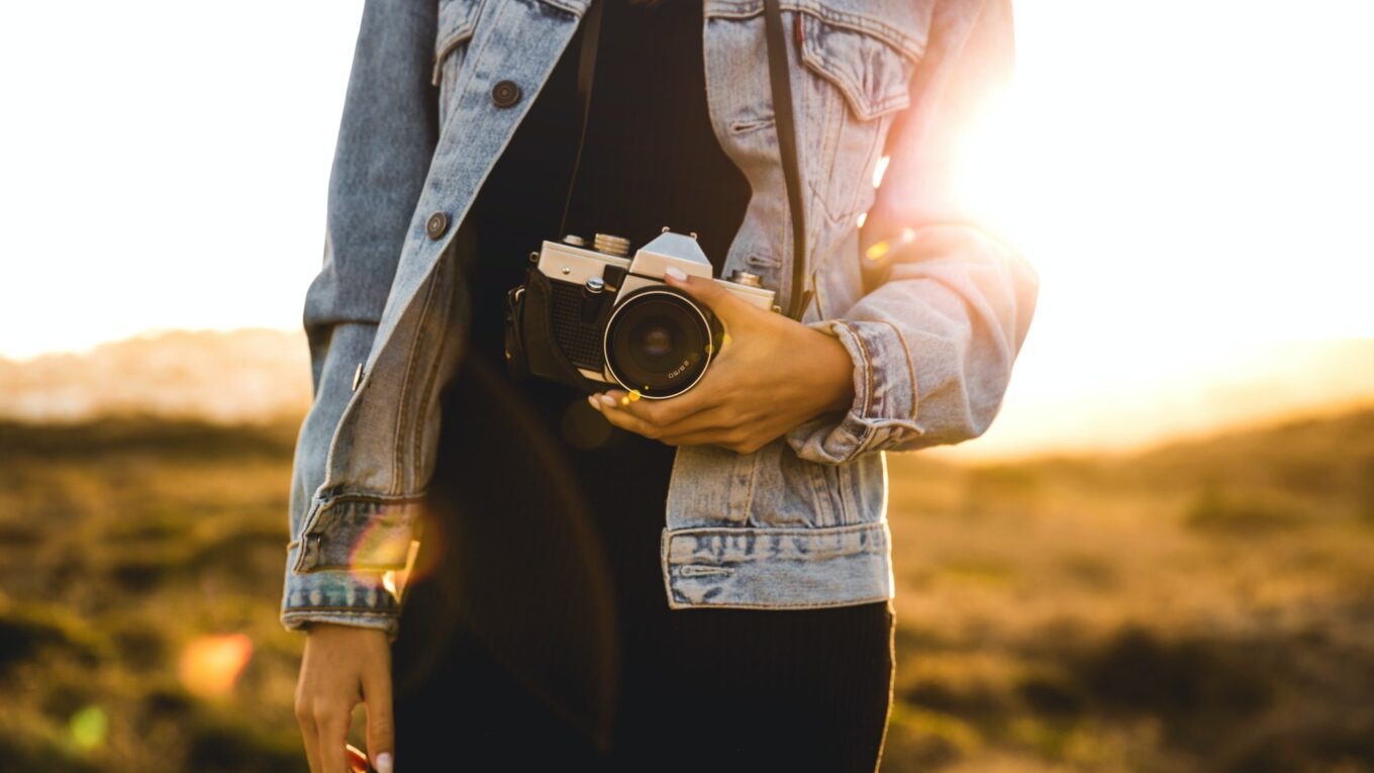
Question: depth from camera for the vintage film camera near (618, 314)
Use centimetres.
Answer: around 62.8 centimetres

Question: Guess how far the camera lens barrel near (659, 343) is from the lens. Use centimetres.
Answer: around 61.9 centimetres

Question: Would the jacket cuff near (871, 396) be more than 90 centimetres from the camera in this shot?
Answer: nope

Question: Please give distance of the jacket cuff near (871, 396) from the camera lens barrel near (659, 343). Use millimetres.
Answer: around 115 millimetres

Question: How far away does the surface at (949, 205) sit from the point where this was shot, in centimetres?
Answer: around 70.5 centimetres

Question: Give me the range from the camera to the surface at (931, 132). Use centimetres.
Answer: around 71.5 centimetres

